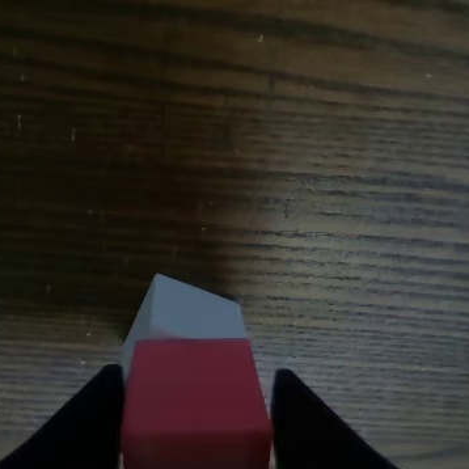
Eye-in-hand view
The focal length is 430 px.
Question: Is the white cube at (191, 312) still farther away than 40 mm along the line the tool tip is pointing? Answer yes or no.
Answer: No.

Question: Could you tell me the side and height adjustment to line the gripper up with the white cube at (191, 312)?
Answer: 2 mm to the left, then 9 mm up.

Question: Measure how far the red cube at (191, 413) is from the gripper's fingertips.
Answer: 23 mm.

